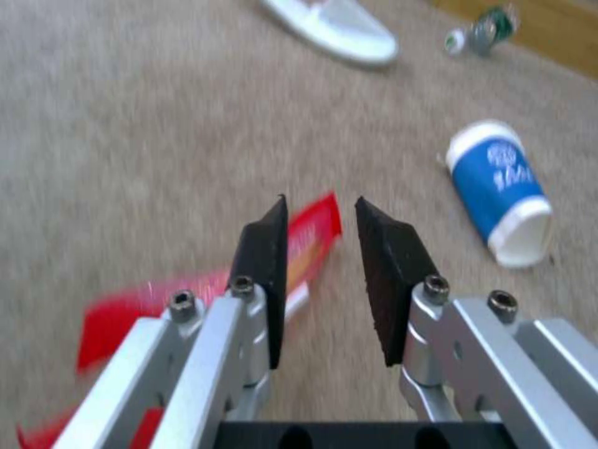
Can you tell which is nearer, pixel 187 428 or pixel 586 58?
pixel 187 428

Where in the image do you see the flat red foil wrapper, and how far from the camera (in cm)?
(308, 234), 26.7 cm

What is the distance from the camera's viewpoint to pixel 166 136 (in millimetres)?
323

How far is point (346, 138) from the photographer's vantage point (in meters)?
0.383

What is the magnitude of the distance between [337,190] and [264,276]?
25.4 centimetres

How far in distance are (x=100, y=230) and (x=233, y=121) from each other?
0.554ft

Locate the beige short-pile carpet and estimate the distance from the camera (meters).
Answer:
(156, 125), 0.328 meters

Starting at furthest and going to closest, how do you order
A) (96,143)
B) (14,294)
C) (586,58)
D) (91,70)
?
(586,58) > (91,70) > (96,143) > (14,294)

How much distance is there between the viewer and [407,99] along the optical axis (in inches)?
18.37

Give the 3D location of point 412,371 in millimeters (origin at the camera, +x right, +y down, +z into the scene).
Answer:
(32, 31, 85)

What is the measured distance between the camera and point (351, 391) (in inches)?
8.79

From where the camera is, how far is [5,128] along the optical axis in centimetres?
28.7

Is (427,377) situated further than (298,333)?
No

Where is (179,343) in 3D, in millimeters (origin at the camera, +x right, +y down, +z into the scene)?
(-30, 22, 75)

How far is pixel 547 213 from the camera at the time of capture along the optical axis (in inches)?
11.13

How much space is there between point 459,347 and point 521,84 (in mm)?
700

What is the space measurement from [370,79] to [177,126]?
302 millimetres

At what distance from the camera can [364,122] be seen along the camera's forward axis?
0.409 meters

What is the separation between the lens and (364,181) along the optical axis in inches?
13.62
